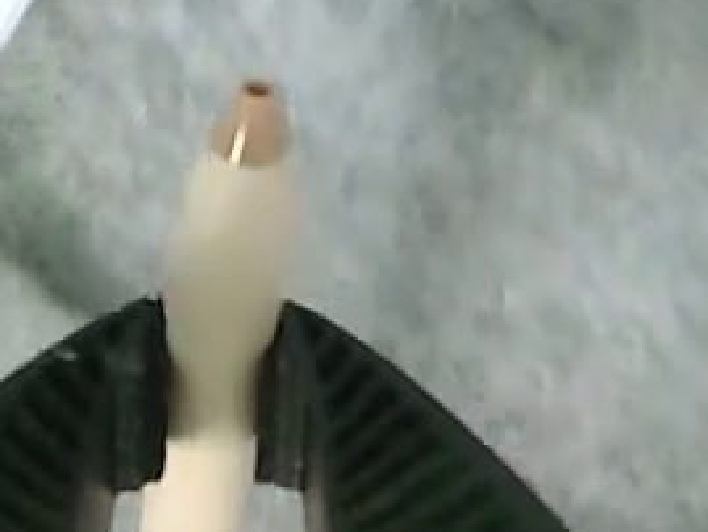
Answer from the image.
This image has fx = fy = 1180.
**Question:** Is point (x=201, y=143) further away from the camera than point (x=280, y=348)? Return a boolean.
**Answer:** True

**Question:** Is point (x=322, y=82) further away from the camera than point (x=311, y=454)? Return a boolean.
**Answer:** True

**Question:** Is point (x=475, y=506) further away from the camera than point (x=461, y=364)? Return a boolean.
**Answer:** False

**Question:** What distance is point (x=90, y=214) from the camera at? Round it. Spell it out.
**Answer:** Eighteen centimetres.

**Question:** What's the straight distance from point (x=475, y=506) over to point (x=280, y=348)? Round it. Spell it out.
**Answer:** Three centimetres.

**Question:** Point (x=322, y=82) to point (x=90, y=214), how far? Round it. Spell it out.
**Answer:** Four centimetres.

